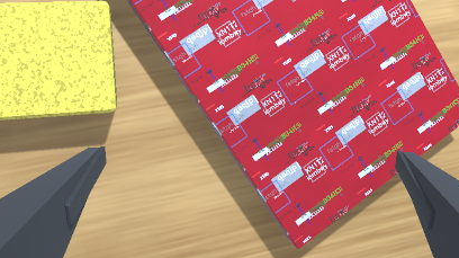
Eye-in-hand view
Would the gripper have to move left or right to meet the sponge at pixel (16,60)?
The answer is left.
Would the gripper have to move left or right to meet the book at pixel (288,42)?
The answer is right.
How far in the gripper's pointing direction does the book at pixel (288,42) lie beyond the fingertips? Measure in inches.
6.1 inches forward.
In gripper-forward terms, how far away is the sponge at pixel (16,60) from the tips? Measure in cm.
Roughly 11.2 centimetres ahead of the tips.
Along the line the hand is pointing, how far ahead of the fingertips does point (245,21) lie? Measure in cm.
15.3 centimetres in the pointing direction.
